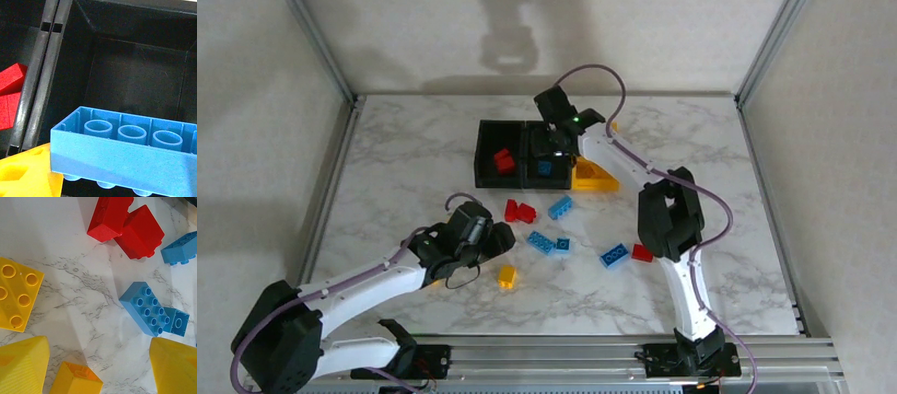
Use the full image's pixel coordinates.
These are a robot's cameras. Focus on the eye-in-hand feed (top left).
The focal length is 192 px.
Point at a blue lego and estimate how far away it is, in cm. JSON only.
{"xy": [133, 150], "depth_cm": 6.9}
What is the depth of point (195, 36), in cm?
16.1
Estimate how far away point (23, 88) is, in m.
0.133
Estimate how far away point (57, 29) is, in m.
0.138
